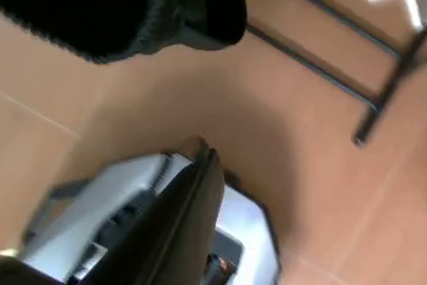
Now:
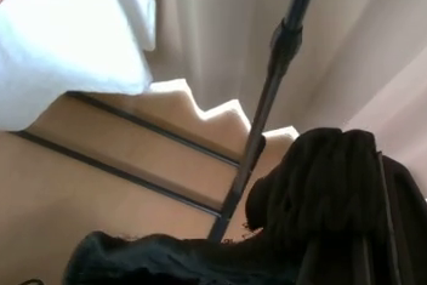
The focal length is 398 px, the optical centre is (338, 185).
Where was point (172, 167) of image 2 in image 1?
[332, 49]
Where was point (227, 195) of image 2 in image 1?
[382, 86]
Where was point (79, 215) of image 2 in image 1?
[246, 85]
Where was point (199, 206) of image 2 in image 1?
[353, 93]
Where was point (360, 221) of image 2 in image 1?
moved
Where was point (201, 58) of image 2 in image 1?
out of view
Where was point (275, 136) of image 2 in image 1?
out of view
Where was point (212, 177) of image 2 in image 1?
[369, 63]
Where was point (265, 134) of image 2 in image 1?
out of view
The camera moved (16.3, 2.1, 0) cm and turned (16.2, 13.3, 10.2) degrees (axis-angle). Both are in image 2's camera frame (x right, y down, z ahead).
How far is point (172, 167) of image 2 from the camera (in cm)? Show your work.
Same point in image 1: (332, 49)
Lens distortion: small
Corrected for the turn = (332, 49) rotated by (-16.2, -13.3, -10.2) degrees = (226, 175)
Shift in x = 226 - 172 = 54 px
Pixels from centre = 226 - 338 = -112 px
Depth = (focal length * move right - pixels from centre * move ahead) / shift = (398 * 16.3 - (-112) * 0) / 54 = (6487.4 - 0) / 54 = 6487.4 / 54 = 120.1 cm
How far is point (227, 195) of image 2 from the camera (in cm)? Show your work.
Same point in image 1: (382, 86)
Lens distortion: small
Corrected for the turn = (382, 86) rotated by (-16.2, -13.3, -10.2) degrees = (281, 202)
Shift in x = 281 - 227 = 54 px
Pixels from centre = 281 - 338 = -57 px
Depth = (focal length * move right - pixels from centre * move ahead) / shift = (398 * 16.3 - (-57) * 0) / 54 = (6487.4 - 0) / 54 = 6487.4 / 54 = 120.1 cm
